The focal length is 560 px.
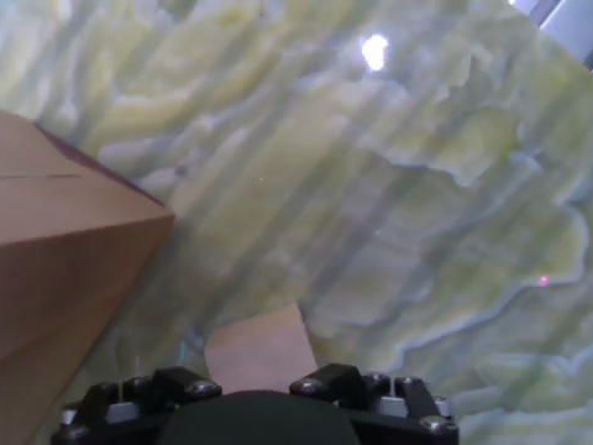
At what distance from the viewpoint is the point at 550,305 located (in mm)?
312

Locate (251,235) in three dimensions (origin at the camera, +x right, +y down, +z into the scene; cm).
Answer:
(-2.5, 0.7, 30.5)

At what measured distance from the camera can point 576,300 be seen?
1.026 feet

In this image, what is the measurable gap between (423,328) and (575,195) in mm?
109

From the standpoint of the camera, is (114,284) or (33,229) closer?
(33,229)

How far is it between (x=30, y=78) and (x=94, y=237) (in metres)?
0.165

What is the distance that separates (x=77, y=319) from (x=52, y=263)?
3.07 inches

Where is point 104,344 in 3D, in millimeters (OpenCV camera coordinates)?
(-105, 67, 302)

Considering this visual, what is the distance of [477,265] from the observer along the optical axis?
0.310 meters

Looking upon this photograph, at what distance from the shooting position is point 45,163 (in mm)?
216

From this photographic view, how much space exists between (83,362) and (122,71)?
6.34 inches

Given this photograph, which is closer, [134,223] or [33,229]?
[33,229]

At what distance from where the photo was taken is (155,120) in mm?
302

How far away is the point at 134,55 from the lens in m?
0.301

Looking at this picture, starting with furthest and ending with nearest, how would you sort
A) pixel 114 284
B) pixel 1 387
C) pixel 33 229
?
pixel 114 284 > pixel 1 387 > pixel 33 229

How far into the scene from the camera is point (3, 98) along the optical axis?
298 mm

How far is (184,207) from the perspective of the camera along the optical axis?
0.995ft
